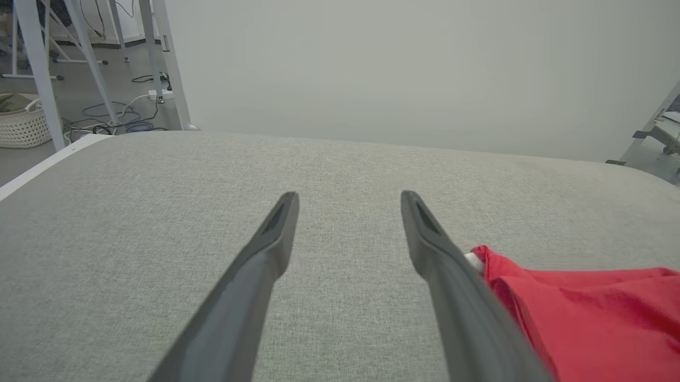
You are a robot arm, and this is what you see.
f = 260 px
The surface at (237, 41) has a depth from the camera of 55.7 centimetres.
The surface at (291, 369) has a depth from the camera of 16.0 centimetres.
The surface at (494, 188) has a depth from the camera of 34.1 centimetres.
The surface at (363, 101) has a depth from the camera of 62.2 centimetres.
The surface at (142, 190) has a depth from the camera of 27.7 centimetres.
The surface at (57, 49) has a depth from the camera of 189.2 centimetres.
